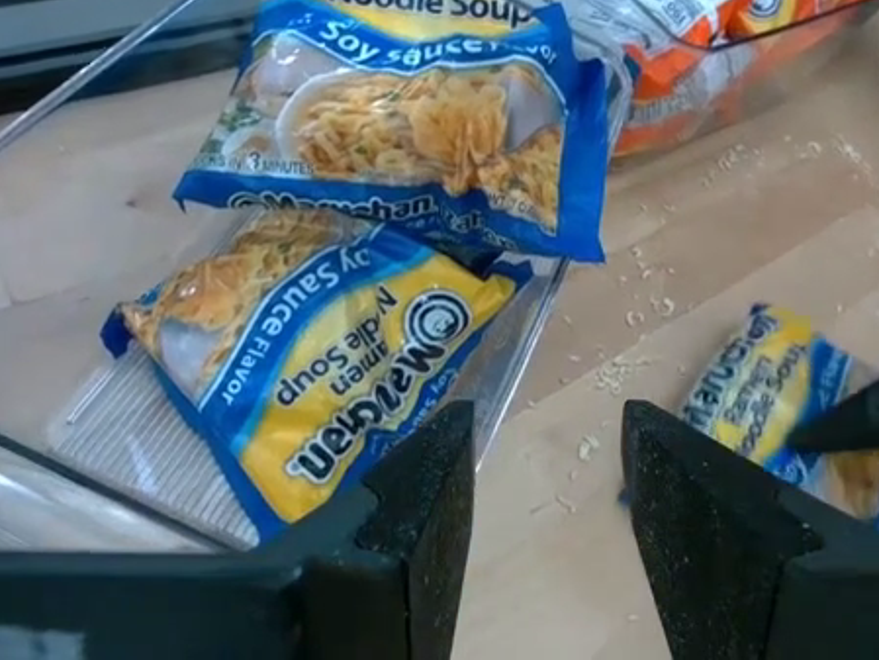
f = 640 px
Query: need to line the fingers up with the noodle packets at [369, 337], which way, left or right?
Result: Left.
Query: how far ahead of the gripper tips is the noodle packets at [369, 337] along its axis
Report lengths in cm.
Result: 9.5 cm.
